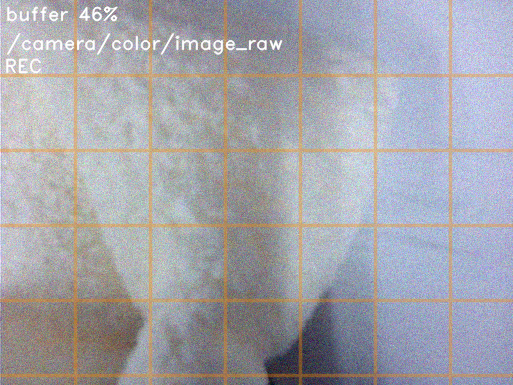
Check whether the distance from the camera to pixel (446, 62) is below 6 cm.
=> nope
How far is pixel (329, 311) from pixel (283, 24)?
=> about 10.6 cm
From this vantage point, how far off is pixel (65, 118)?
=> about 12.4 cm
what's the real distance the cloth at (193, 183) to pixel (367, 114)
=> about 6.0 cm
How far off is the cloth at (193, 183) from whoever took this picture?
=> about 10.6 cm
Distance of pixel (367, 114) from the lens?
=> about 11.9 cm
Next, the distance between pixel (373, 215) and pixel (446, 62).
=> about 5.7 cm
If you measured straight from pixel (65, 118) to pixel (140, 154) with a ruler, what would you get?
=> about 3.5 cm
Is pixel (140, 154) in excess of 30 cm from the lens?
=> nope
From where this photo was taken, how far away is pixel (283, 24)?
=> about 12.8 cm
